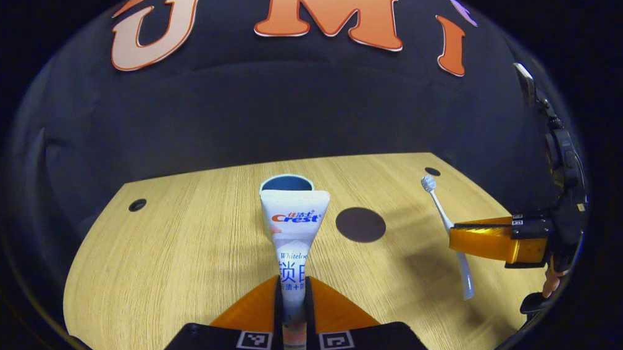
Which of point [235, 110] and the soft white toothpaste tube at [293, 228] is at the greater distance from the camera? Point [235, 110].
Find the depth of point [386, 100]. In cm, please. 47.5 cm.
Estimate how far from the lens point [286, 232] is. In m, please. 0.125 m.
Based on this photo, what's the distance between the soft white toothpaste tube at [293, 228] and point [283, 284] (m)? 0.044 m.
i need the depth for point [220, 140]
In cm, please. 43.5 cm.
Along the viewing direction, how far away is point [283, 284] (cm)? 10.9 cm.
